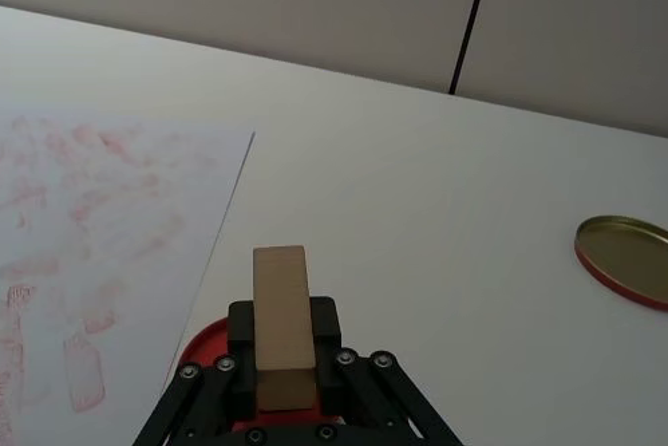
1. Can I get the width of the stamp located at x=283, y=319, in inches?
The stamp located at x=283, y=319 is approximately 0.7 in in width.
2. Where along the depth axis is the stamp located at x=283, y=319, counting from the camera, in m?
The stamp located at x=283, y=319 sits 0.156 m from the camera.
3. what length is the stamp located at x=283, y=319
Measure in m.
Physically, the stamp located at x=283, y=319 is about 0.049 m in length.
